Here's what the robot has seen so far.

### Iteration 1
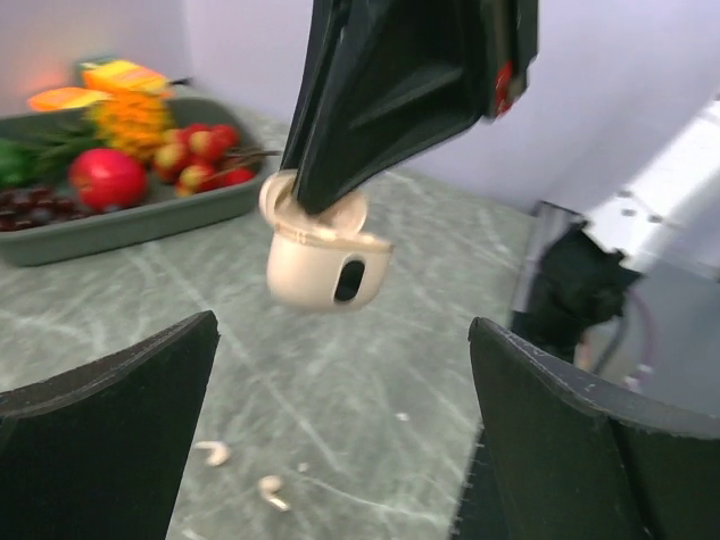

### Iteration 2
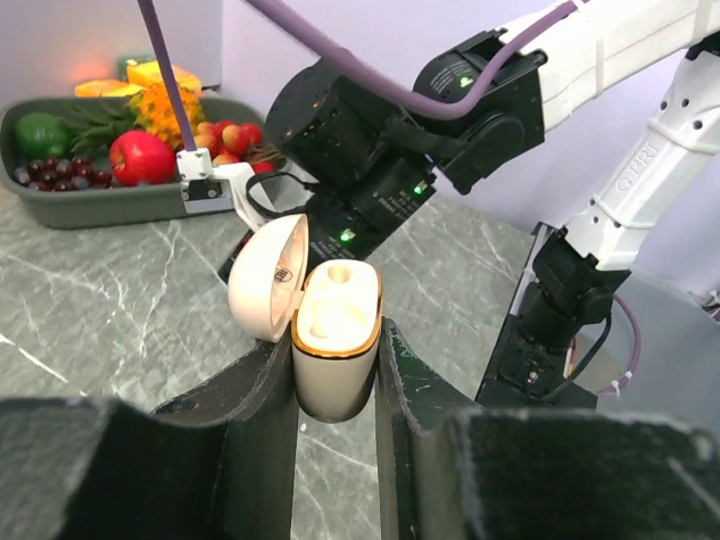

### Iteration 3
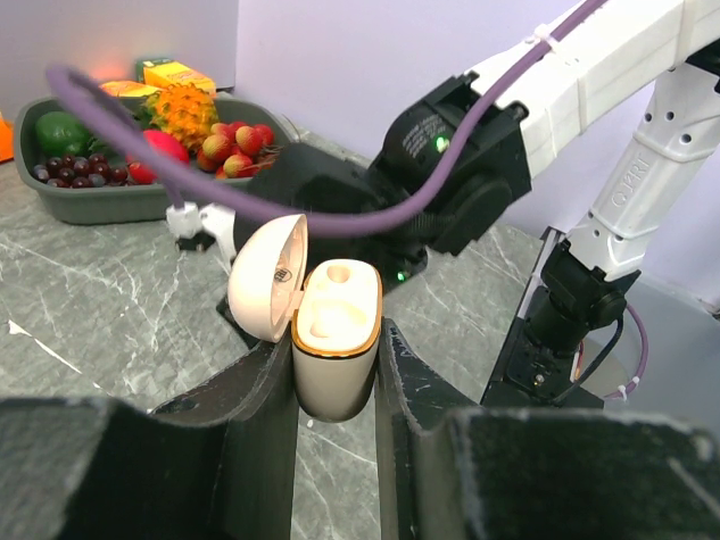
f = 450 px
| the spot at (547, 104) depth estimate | 240 millimeters |
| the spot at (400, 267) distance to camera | 274 millimeters |
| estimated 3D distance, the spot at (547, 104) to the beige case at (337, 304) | 188 millimeters |
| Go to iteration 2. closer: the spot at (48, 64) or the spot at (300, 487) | the spot at (300, 487) |
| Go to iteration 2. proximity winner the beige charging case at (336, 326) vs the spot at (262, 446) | the spot at (262, 446) |
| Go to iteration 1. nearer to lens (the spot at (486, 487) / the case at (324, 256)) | the case at (324, 256) |
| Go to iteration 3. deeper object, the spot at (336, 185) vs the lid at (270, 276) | the spot at (336, 185) |
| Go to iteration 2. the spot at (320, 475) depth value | 380 millimeters |
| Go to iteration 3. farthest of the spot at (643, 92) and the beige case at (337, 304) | the spot at (643, 92) |
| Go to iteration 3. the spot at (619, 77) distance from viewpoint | 255 millimeters |
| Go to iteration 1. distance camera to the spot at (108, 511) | 87 millimeters |
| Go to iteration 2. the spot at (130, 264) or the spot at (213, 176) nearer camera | the spot at (213, 176) |
